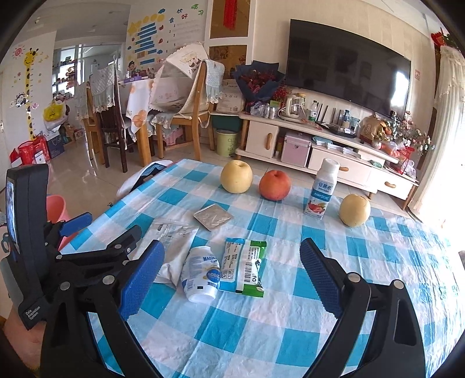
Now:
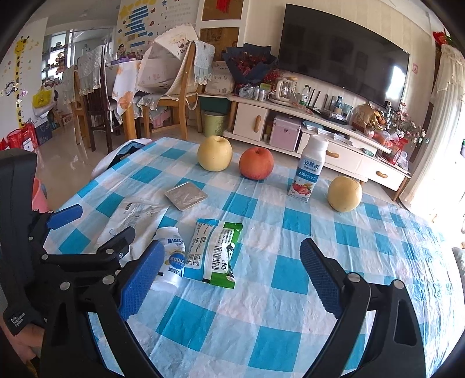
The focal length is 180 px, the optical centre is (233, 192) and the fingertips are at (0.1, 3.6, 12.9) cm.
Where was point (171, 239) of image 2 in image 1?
[206, 257]
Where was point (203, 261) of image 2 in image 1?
[236, 275]
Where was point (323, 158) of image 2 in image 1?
[335, 180]
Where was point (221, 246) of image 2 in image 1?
[251, 262]
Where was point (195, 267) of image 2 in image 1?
[229, 280]
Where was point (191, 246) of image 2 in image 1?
[224, 262]
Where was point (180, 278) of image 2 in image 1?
[216, 290]
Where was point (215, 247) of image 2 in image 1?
[246, 263]
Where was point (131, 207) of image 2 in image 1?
[163, 228]
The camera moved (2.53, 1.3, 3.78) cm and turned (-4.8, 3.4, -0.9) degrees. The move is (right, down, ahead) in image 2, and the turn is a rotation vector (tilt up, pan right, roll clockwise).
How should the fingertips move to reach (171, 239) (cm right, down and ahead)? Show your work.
In image 1: (206, 257)
Lens distortion: too large to triangulate
Estimated depth: about 22.2 cm
Right of the camera: about -8.3 cm
Down from the camera: about 6.3 cm
Offset = (right, down, depth) - fingertips = (-8.3, 6.3, 22.2) - (0.1, 3.6, 12.9) = (-8.4, 2.7, 9.3) cm
If I closed now, would that point be between the fingertips? no
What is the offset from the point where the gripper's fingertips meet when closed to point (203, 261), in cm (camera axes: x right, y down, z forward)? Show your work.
In image 1: (236, 275)
Lens distortion: too large to triangulate
Estimated depth: about 20.5 cm
Right of the camera: about -3.7 cm
Down from the camera: about 8.4 cm
Offset = (right, down, depth) - fingertips = (-3.7, 8.4, 20.5) - (0.1, 3.6, 12.9) = (-3.8, 4.8, 7.6) cm
If I closed now, would that point be between the fingertips? no
